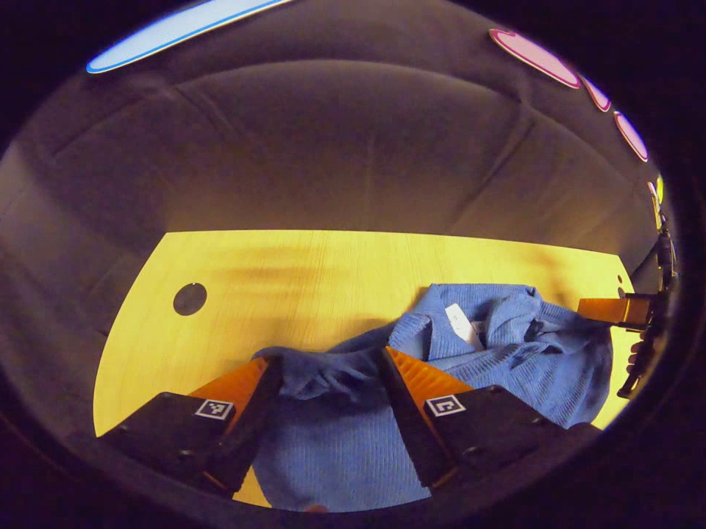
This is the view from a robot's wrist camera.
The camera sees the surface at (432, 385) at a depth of 3.8 in.
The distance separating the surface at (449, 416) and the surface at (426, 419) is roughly 0.3 in.
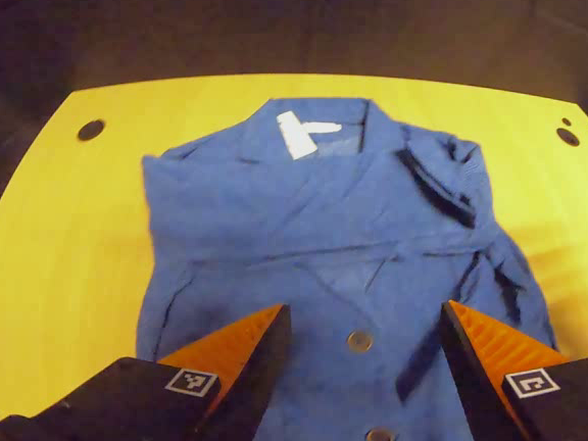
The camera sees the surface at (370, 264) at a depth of 11.0 in.
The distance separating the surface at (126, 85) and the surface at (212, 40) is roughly 6.9 in.
